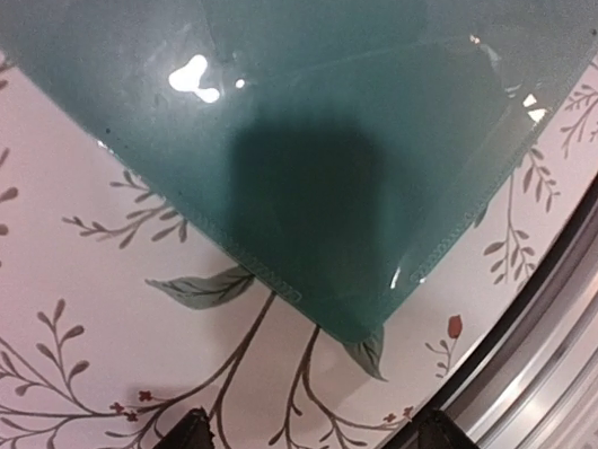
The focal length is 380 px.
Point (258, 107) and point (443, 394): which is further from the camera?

point (443, 394)

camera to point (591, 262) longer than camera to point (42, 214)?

yes

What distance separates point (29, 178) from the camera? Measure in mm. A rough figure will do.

82 mm

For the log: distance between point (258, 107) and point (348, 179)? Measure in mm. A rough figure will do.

29 mm

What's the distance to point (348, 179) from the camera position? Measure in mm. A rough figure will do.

97 mm

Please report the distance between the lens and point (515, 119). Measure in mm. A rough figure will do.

102 mm

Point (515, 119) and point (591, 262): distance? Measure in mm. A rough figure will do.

72 mm

